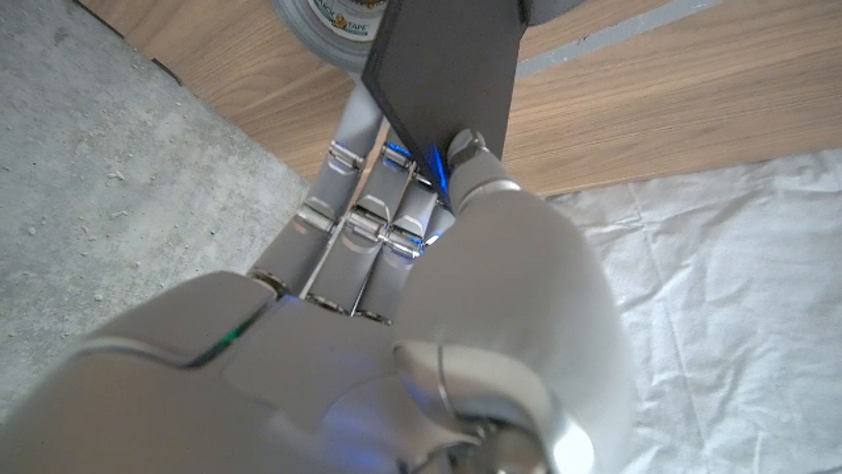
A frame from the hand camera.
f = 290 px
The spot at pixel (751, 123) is 0.0 centimeters above the table.
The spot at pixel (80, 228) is 19.8 centimeters above the table.
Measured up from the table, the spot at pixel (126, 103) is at 5.9 centimeters.
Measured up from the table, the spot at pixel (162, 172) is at 10.9 centimeters.
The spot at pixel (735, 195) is 4.5 centimeters above the table.
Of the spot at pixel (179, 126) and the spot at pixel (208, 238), the spot at pixel (179, 126) is lower.
